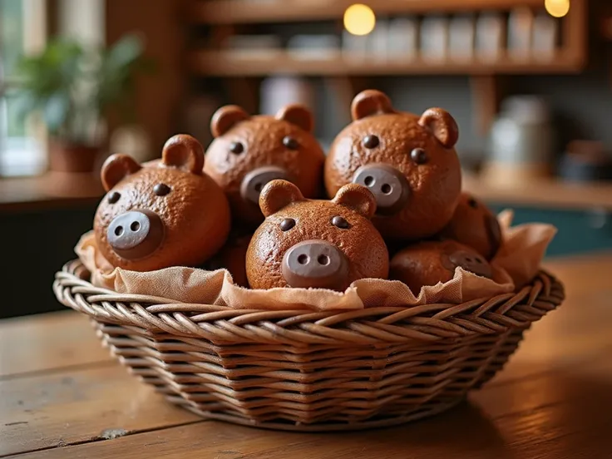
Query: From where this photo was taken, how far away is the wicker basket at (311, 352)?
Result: 0.833 meters
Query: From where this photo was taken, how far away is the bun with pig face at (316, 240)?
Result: 0.842 meters
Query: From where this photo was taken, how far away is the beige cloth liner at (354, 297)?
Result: 0.813 meters
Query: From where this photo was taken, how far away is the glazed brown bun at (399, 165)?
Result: 0.928 meters
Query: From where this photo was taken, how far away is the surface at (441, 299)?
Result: 0.859 meters
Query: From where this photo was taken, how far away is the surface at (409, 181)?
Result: 0.926 meters
